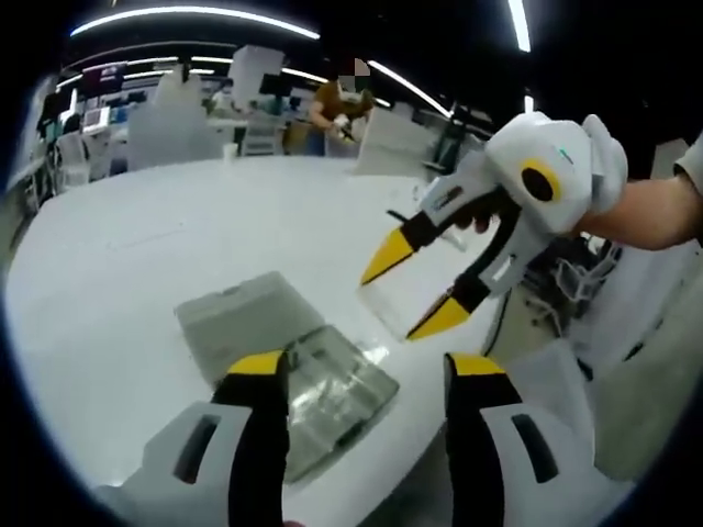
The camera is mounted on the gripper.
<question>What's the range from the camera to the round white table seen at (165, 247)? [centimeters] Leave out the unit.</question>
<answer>33.6</answer>
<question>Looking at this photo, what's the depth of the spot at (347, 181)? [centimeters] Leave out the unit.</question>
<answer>100.8</answer>
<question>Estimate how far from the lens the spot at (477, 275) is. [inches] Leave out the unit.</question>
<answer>5.9</answer>
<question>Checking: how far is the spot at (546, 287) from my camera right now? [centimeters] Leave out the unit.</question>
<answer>229.4</answer>
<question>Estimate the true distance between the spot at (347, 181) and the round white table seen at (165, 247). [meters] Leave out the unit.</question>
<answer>0.809</answer>
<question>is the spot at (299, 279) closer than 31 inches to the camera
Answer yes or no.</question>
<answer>yes</answer>
